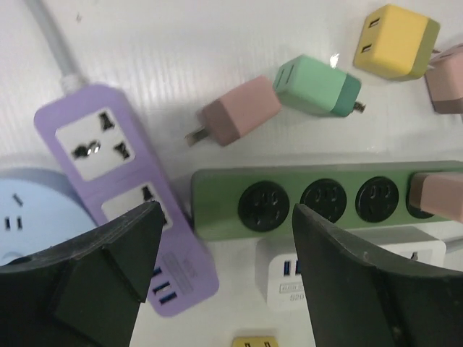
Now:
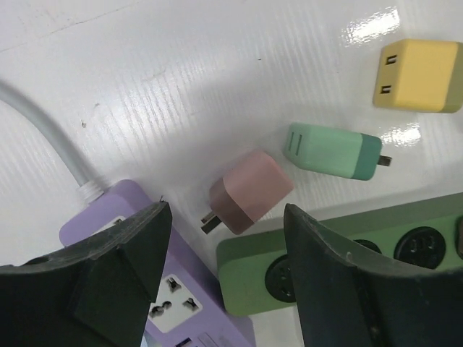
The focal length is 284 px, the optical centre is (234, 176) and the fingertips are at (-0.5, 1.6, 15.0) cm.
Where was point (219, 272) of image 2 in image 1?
[193, 190]
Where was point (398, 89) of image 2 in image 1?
[377, 46]
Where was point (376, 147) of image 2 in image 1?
[355, 89]
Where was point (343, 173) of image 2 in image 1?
[325, 105]
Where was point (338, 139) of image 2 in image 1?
[325, 71]
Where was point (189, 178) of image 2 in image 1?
[180, 98]
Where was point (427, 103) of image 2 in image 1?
[399, 63]
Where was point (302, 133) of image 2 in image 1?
[294, 63]
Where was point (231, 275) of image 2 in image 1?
[205, 195]
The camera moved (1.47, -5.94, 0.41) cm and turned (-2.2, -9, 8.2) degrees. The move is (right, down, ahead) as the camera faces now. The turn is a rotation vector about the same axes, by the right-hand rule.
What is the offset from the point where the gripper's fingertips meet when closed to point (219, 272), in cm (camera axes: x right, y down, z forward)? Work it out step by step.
In image 1: (193, 190)
Lens distortion: small
Corrected for the turn = (193, 190) rotated by (2.2, 9, -8.2) degrees = (239, 181)
Shift in y = 181 - 272 = -91 px
Pixels from centre = 181 - 176 = 5 px
Depth = (focal length * move down - pixels from centre * move ahead) / shift = (284 * (-5.94) - 5 * 0.41) / (-91) = (-1686.96 - 2.05) / (-91) = -1689.01 / (-91) = 18.6 cm
Right of the camera = (x - centre x) * depth / focal length = (219 - 234) * 18.6 / 284 = -1.0 cm
Down from the camera = (y - centre y) * depth / focal length = (272 - 176) * 18.6 / 284 = 6.3 cm
From the fingertips = (right, down, depth) - fingertips = (-1.0, 6.3, 18.6) - (-0.5, 1.6, 15.0) = (-0.5, 4.7, 3.6) cm
Between the fingers? no
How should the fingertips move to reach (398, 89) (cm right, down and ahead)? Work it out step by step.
In image 1: (377, 46)
Lens distortion: small
Corrected for the turn = (377, 46) rotated by (2.2, 9, -8.2) degrees = (418, -6)
Shift in y = -6 - 89 = -95 px
Pixels from centre = -6 - 176 = -182 px
Depth = (focal length * move down - pixels from centre * move ahead) / shift = (284 * (-5.94) - (-182) * 0.41) / (-95) = (-1686.96 - (-74.62)) / (-95) = -1612.34 / (-95) = 17.0 cm
Right of the camera = (x - centre x) * depth / focal length = (398 - 234) * 17.0 / 284 = 9.8 cm
Down from the camera = (y - centre y) * depth / focal length = (89 - 176) * 17.0 / 284 = -5.2 cm
From the fingertips = (right, down, depth) - fingertips = (9.8, -5.2, 17.0) - (-0.5, 1.6, 15.0) = (10.3, -6.8, 2.0) cm
Between the fingers? no
